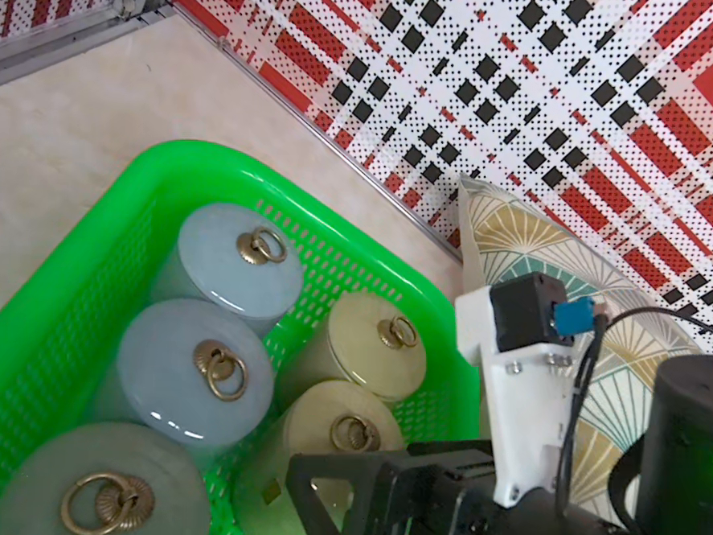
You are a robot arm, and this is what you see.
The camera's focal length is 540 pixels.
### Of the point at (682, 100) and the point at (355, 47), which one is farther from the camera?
the point at (355, 47)

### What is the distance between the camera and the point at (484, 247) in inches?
20.7 inches

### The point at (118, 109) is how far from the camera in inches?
19.4 inches

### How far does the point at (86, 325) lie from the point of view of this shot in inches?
12.1 inches

